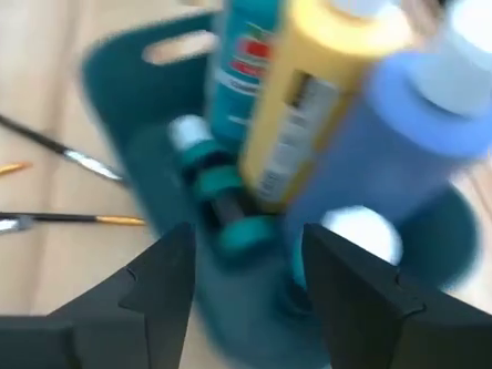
Question: As the camera sees it, on which side, right or left, is the yellow bottle at (340, 33) free to be touched without a sideways swipe also catching the big blue bottle at (424, 125)?
Answer: Left.

Question: If I stand where the camera is, which way do I move my hand to go from the big blue bottle at (424, 125) to the yellow bottle at (340, 33), left or right?
Answer: Left.

